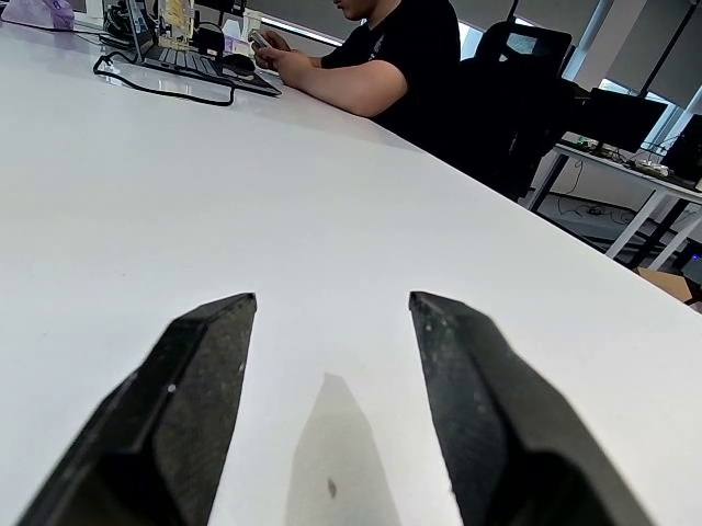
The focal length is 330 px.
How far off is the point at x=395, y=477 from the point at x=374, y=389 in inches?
~1.4 in
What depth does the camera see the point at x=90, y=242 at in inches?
~6.6 in
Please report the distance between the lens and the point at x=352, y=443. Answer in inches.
~4.7 in
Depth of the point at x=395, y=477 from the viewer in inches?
~4.5 in
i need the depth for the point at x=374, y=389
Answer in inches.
~5.6 in
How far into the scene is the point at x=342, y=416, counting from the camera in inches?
~5.0 in
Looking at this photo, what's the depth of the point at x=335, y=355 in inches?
~5.9 in
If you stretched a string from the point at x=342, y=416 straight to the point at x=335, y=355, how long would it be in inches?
~1.2 in
